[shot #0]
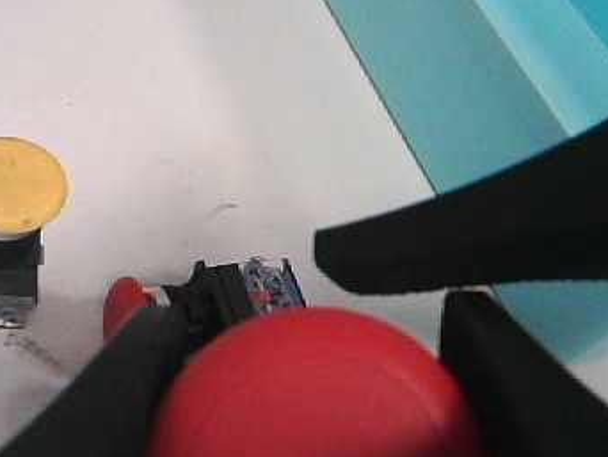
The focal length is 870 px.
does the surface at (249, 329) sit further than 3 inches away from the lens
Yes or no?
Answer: Yes.
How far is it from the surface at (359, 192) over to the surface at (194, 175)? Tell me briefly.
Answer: About 3 inches, straight-line.
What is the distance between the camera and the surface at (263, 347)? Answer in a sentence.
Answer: The depth is 4 inches.
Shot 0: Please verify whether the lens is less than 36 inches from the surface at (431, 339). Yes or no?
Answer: Yes.
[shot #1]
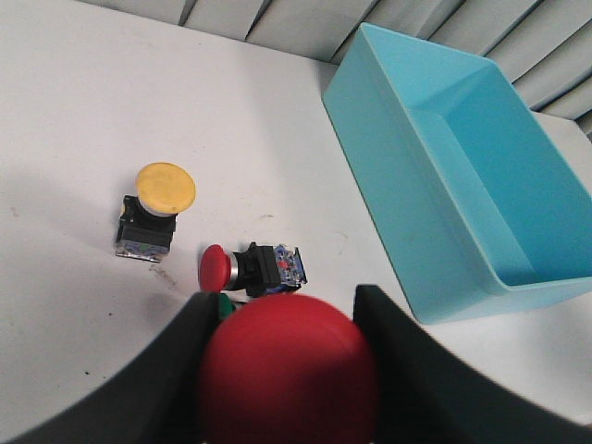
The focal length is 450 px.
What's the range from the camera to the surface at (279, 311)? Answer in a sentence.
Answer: That's 4 inches.
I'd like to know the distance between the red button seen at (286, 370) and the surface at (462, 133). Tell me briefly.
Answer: Around 23 inches, point to point.
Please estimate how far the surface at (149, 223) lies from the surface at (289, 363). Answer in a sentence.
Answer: I get 9 inches.
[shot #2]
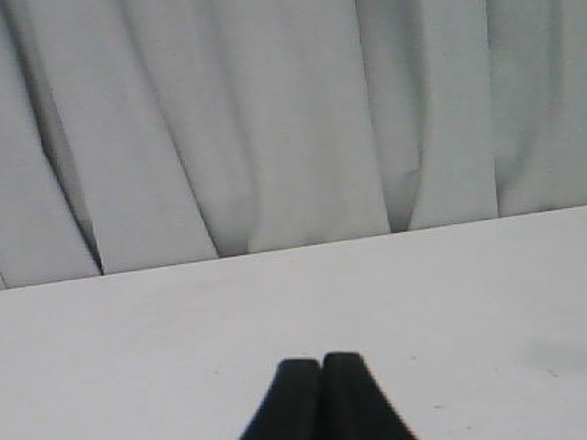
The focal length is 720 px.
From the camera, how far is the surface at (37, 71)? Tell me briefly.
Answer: Somewhere near 24 inches.
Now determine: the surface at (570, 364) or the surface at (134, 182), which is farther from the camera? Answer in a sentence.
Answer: The surface at (134, 182) is further.
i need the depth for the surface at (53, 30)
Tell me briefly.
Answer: 22 inches or so.
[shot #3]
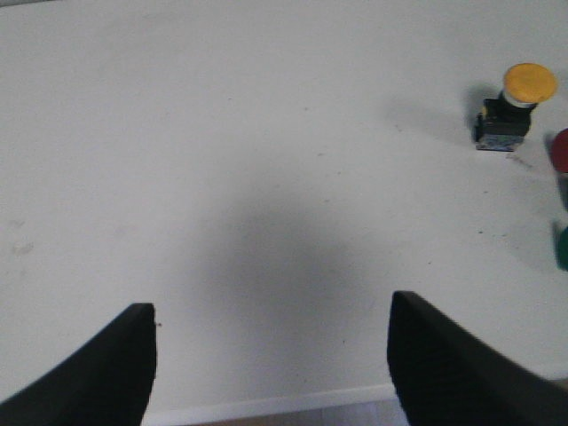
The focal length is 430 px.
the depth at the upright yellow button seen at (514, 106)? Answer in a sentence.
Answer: Its depth is about 13 inches.
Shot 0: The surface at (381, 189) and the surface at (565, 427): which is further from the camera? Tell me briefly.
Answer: Looks like the surface at (381, 189).
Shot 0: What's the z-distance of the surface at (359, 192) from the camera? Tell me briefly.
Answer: Approximately 17 inches.
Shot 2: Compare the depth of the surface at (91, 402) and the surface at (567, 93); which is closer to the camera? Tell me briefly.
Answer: Looks like the surface at (91, 402).
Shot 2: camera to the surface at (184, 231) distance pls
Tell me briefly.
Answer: Maybe 26 inches.
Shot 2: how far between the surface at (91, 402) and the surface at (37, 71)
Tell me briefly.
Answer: Estimated: 11 inches.
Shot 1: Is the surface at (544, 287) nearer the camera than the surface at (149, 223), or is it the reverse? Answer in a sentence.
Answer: It looks like the surface at (149, 223) is nearer.
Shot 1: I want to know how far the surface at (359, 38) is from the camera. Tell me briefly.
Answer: 18 inches or so.
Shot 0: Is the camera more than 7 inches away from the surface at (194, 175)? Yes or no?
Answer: Yes.
